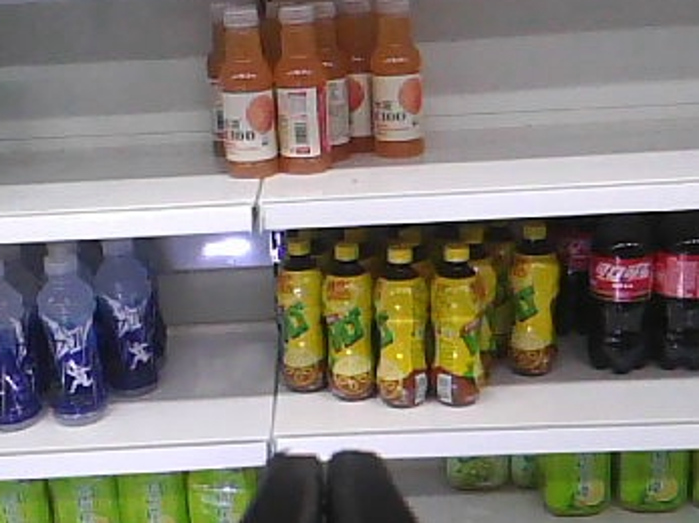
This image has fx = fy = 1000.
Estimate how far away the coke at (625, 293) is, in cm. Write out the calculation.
Actual size ≈ 7.2 cm
Edge pixels: (592, 292), (650, 295)
Size in the image = sqrt((650 - 592)^2 + (295 - 292)^2) = 58 px
Distance = focal length * actual size / size in the image = 1000 * 7.2 / 58 = 124.1 cm
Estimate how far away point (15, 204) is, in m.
1.148
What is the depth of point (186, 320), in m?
1.527
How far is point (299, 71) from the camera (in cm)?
116.8
